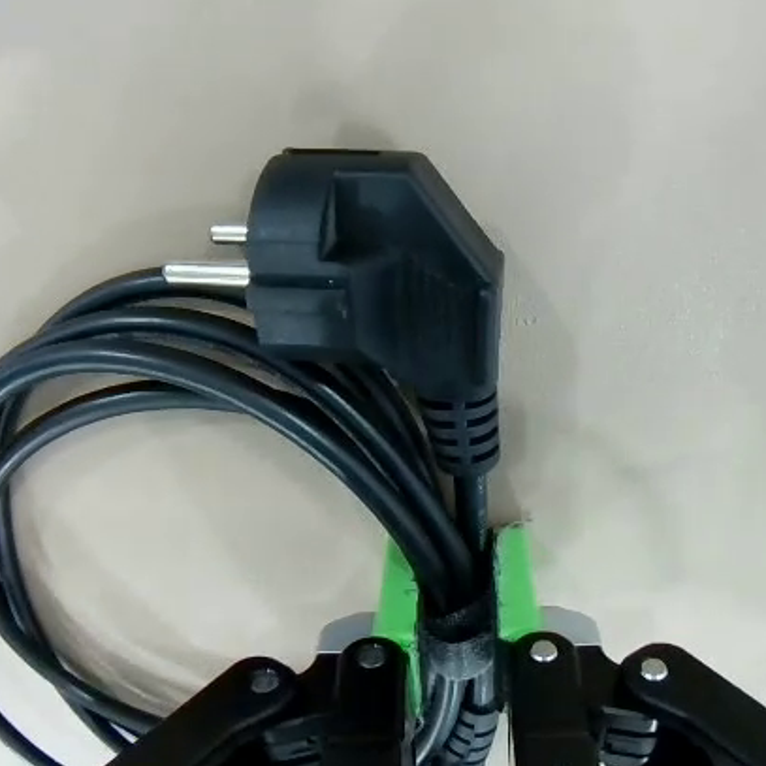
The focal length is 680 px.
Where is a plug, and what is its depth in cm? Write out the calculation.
Pixel: (367, 268)
Edge pixels: (331, 362), (450, 188)
Apparent size = sqrt((450 - 331)**2 + (362 - 188)**2) = 211 px
Actual size ~ 3.3 cm
Distance = focal length * actual size / apparent size = 680 * 3.3 / 211 = 10.6 cm
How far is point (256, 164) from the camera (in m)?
0.120
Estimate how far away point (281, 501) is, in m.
0.147
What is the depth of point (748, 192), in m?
0.122
